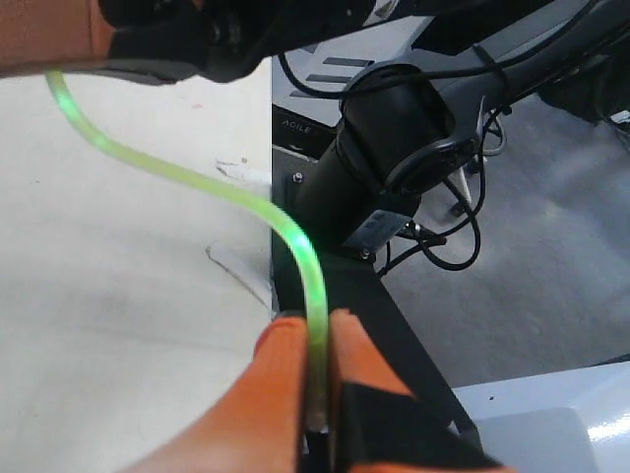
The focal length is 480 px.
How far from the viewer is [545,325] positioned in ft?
4.92

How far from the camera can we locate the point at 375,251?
432mm

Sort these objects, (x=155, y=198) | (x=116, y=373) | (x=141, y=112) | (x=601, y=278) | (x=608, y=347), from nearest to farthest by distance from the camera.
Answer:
(x=116, y=373) < (x=155, y=198) < (x=141, y=112) < (x=608, y=347) < (x=601, y=278)

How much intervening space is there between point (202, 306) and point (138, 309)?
0.151ft

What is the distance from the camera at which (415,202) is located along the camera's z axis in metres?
0.39

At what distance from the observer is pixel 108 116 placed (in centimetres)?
44.1

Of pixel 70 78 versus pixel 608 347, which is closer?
pixel 70 78

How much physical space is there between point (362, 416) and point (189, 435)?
25 millimetres

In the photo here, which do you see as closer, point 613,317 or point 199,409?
point 199,409

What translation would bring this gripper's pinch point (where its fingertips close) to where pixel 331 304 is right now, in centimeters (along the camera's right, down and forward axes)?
(1.3, 4.4, 28.8)

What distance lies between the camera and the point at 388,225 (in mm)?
401

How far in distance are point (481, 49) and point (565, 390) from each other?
0.39m

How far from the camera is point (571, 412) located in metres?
0.50

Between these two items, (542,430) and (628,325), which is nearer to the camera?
(542,430)

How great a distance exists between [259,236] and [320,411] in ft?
1.07

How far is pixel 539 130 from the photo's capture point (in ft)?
7.82

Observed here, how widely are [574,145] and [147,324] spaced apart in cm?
257.9

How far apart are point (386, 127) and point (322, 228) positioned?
0.11 meters

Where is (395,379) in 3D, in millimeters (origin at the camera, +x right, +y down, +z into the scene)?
(14, 29, 84)

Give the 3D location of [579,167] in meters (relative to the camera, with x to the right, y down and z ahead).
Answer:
(1.263, -0.224, 2.327)

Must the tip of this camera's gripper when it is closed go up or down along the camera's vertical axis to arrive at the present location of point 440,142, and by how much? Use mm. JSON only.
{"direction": "up", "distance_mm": 80}

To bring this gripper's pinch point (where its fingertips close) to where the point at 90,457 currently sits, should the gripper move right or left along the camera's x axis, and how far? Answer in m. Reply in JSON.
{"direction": "left", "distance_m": 0.132}

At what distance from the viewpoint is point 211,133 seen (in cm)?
48.0

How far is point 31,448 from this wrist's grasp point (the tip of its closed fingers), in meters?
0.24

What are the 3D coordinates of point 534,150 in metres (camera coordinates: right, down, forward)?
(1.000, -0.289, 2.216)

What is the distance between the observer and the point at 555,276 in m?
1.68

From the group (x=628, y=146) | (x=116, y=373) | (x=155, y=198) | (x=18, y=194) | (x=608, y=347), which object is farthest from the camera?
(x=628, y=146)
